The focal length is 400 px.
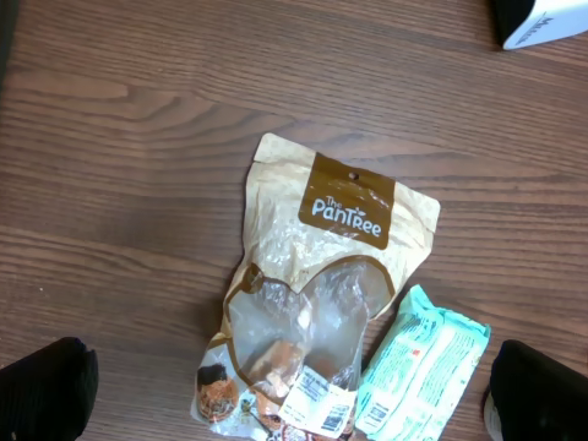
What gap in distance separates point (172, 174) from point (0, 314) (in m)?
0.168

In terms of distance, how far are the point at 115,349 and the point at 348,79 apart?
28.1cm

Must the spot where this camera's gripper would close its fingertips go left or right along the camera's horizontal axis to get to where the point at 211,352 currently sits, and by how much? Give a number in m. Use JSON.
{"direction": "left", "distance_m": 0.056}

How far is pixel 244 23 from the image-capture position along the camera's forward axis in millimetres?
311

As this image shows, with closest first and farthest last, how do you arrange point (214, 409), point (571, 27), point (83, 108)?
point (214, 409) < point (83, 108) < point (571, 27)

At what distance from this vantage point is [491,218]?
0.336m

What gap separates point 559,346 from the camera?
345 millimetres

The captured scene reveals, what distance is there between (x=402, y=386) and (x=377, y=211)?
13.5cm

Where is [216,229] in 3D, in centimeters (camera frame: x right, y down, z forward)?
(-6.1, 0.7, 31.0)

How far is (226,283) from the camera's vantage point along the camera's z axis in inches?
12.24

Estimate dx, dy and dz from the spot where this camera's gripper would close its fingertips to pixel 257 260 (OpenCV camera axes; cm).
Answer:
(-2.2, -0.6, 18.9)

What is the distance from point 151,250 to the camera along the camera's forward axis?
0.305m

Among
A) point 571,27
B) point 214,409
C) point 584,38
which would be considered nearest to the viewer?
point 214,409

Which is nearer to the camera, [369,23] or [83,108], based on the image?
[83,108]

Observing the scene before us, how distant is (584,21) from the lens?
31.3 centimetres

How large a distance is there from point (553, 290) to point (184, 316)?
30.9 cm

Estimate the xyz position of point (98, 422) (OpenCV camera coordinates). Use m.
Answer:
(-0.152, 0.157, 0.302)

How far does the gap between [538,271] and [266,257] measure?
0.235 m

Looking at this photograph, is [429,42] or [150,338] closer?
[150,338]

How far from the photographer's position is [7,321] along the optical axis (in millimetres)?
293

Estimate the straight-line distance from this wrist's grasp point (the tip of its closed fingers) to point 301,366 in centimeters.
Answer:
20.9

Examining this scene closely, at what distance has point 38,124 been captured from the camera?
29.4 cm

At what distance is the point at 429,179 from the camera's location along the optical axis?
33.0 cm

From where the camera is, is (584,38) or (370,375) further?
(584,38)

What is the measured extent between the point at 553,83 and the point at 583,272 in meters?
0.164

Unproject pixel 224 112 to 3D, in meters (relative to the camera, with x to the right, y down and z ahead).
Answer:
(-0.054, -0.085, 0.310)

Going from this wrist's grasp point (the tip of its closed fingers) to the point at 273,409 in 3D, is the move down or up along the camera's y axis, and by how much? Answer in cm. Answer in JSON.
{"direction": "down", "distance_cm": 10.2}
